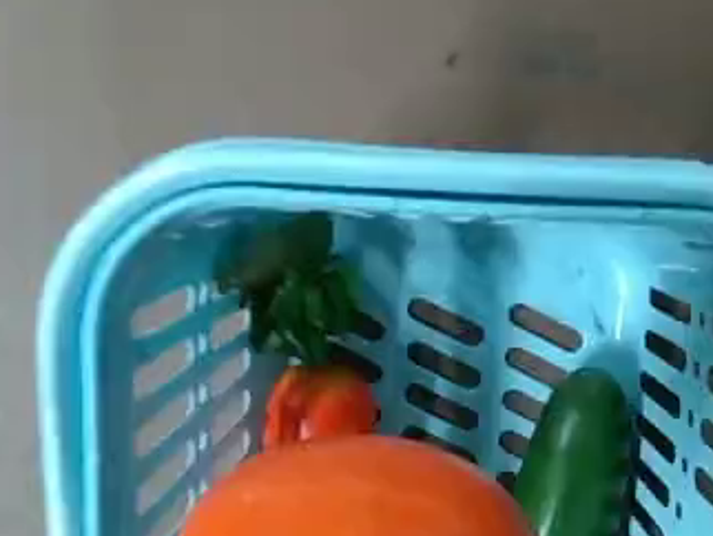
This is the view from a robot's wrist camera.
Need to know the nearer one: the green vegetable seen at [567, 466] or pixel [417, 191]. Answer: Pixel [417, 191]
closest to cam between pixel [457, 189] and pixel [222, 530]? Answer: Pixel [222, 530]
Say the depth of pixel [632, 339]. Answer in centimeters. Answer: 33.3 centimeters
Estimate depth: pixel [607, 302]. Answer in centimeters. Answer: 34.1 centimeters
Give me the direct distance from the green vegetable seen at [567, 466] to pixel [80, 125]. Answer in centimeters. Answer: 23.2 centimeters
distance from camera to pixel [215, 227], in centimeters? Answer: 26.7 centimeters
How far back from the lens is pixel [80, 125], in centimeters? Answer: 35.5 centimeters
